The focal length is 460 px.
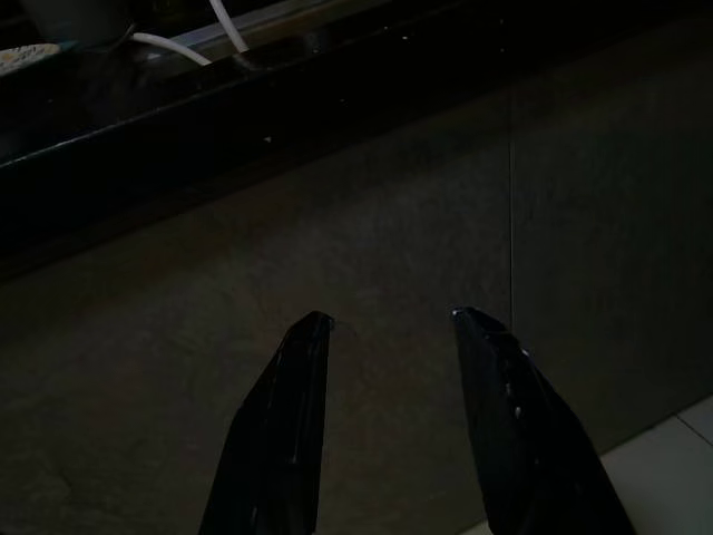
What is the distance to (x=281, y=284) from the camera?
32.3cm

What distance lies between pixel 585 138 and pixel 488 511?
350 millimetres

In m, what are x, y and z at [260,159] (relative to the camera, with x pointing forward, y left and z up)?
(0.250, 0.055, 0.059)

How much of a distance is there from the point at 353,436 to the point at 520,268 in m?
0.23

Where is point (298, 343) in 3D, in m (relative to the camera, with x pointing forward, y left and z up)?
(0.089, 0.012, -0.015)

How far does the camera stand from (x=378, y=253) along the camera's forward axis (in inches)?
13.44

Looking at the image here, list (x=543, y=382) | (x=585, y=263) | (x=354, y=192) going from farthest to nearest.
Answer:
(x=585, y=263) > (x=354, y=192) > (x=543, y=382)

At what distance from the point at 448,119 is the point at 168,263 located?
0.21 metres

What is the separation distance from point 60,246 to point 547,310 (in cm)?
42.4

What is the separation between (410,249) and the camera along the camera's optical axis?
352 millimetres

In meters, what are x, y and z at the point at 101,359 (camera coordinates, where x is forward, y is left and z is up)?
(0.304, 0.176, -0.064)

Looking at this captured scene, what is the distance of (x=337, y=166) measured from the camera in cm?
29.0

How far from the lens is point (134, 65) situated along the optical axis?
1.728 feet

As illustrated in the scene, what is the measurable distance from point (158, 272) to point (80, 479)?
20.4cm

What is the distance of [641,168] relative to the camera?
0.40 m

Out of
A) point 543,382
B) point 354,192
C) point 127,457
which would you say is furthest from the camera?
point 127,457

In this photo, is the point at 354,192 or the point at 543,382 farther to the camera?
the point at 354,192

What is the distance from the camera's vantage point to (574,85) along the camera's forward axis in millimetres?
327

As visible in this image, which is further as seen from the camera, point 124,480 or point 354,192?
point 124,480

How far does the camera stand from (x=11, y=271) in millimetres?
250

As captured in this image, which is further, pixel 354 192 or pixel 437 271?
pixel 437 271

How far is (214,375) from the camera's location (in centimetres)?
34.6

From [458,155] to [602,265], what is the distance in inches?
9.39
